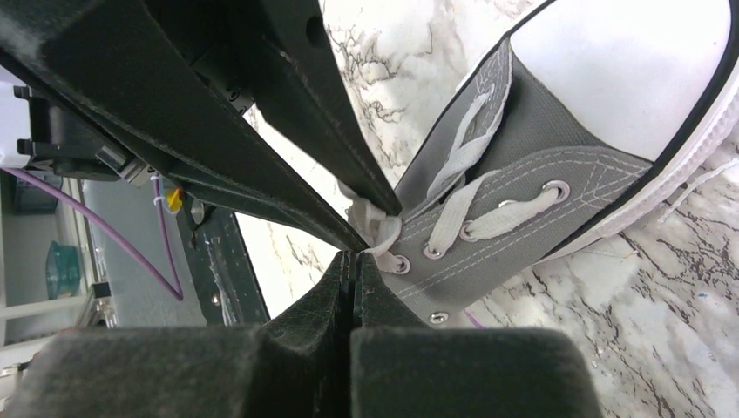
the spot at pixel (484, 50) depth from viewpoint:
7.6 in
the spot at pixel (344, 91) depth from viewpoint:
4.9 in
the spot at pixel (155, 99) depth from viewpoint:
3.3 in
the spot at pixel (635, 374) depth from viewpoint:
6.0 in
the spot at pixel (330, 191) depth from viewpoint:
10.9 in
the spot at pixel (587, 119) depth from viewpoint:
4.8 in
